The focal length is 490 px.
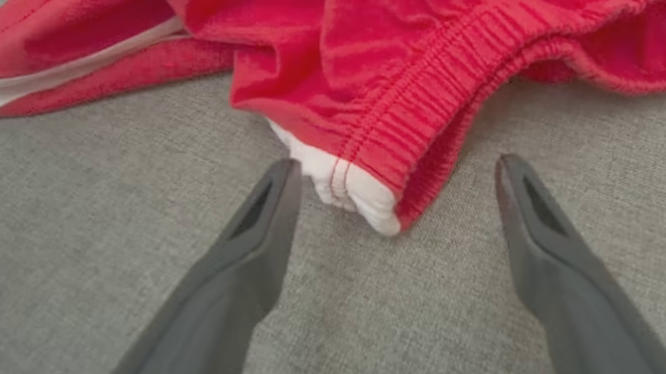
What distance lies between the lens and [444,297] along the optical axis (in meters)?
0.130

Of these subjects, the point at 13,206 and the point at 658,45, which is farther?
the point at 13,206

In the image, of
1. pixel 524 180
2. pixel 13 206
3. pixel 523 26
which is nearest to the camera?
pixel 524 180

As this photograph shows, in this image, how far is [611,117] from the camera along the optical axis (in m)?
0.150

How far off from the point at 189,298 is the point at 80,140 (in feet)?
0.459

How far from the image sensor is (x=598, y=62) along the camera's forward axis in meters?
0.145

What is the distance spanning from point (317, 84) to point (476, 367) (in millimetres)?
100

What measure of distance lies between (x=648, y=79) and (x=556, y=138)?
0.121 ft

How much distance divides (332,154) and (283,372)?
58 mm

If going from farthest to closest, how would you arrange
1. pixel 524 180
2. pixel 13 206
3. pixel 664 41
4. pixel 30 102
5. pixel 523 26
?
pixel 30 102
pixel 13 206
pixel 664 41
pixel 523 26
pixel 524 180

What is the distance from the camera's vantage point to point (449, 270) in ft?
0.438

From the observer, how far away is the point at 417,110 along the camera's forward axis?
0.128 meters

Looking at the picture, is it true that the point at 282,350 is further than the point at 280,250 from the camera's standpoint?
Yes

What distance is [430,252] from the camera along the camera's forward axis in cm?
13.8

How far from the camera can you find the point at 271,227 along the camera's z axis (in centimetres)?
9.6

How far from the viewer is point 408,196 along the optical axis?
14.1cm

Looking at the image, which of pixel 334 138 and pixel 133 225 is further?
pixel 133 225

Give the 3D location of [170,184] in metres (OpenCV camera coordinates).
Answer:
(-0.053, -0.001, 0.175)

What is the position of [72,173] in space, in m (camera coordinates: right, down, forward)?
(-0.091, -0.005, 0.188)

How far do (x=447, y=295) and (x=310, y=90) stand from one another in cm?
8.0

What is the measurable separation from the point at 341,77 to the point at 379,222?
0.155 ft

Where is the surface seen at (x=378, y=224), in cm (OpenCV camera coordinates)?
(1.3, 1.0, 13.2)

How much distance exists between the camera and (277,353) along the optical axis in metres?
0.134
